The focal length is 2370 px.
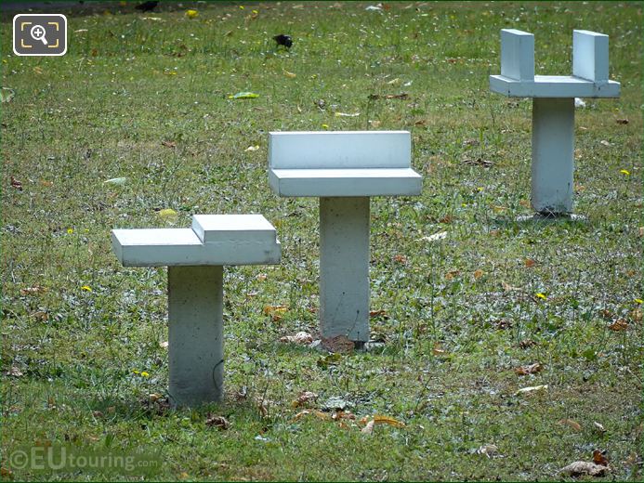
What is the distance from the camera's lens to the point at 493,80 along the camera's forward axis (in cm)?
2098

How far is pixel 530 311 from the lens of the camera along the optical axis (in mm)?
14953

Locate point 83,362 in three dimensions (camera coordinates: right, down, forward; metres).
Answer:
(-1.29, 0.66, 12.82)

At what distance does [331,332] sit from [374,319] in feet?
3.16

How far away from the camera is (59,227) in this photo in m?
18.4

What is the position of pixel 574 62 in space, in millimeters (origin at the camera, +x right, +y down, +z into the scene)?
(2270, -1607, 21281)

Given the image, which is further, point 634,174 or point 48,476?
point 634,174

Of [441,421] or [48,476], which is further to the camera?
[441,421]

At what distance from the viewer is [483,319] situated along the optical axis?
1477 centimetres

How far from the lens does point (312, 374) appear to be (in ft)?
42.0

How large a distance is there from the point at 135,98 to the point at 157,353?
1485 centimetres

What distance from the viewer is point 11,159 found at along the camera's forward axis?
22.2 meters

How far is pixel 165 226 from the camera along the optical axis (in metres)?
18.5

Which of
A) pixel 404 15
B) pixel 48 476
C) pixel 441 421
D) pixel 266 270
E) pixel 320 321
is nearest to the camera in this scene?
pixel 48 476

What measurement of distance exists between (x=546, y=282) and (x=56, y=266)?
11.1 feet

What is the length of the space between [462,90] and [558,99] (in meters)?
10.1

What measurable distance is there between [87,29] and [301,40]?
10.8ft

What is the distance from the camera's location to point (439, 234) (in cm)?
1864

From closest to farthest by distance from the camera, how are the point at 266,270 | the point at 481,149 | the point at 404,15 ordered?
1. the point at 266,270
2. the point at 481,149
3. the point at 404,15

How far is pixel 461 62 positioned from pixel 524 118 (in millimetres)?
5912

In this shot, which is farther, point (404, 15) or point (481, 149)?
point (404, 15)

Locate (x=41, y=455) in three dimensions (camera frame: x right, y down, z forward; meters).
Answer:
(-1.18, 0.90, 9.93)

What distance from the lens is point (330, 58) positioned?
33.3 m
